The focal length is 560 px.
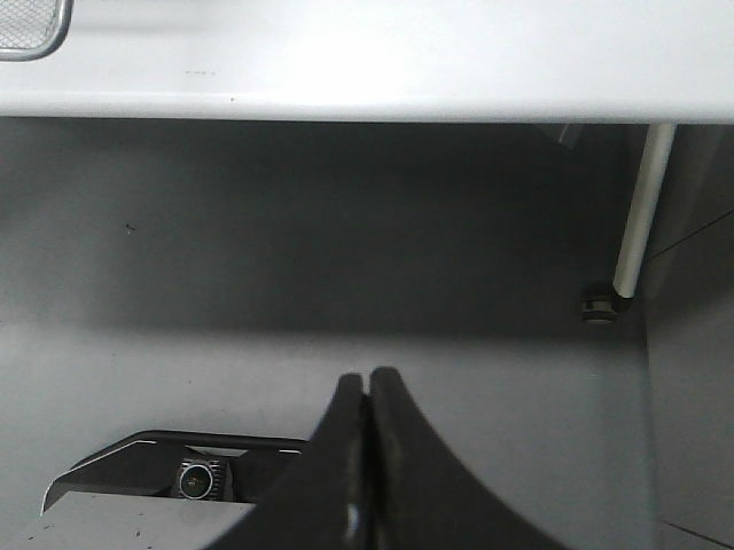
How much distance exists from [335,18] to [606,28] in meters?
0.187

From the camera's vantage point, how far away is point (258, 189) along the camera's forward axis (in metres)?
1.157

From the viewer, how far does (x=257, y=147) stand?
1.173 meters

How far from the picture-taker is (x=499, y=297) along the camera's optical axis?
1076 millimetres

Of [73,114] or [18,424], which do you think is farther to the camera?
[18,424]

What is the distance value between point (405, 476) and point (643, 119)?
0.377 metres

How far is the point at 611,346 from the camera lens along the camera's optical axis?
41.25 inches

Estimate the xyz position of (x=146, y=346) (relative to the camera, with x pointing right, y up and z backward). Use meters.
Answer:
(-0.423, -0.166, -1.107)

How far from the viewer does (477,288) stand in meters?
1.082

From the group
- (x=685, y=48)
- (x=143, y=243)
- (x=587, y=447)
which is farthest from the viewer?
(x=143, y=243)

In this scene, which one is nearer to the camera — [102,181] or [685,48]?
[685,48]

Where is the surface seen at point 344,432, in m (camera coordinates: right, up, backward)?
(-0.003, -0.027, -0.088)

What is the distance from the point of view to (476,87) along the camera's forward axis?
0.383 m

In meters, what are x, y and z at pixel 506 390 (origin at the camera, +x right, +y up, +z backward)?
(0.262, -0.236, -1.039)

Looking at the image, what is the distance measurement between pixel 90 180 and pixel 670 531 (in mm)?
1272

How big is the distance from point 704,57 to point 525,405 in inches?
30.10

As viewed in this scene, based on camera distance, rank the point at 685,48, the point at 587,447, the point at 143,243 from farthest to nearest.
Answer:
the point at 143,243
the point at 587,447
the point at 685,48

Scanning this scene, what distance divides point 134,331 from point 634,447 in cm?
95.6

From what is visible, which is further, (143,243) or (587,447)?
(143,243)

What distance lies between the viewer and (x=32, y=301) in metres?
1.145

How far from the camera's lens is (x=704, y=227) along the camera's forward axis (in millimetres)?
776

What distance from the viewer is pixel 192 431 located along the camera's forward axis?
3.477 ft

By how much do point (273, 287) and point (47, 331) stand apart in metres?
0.457
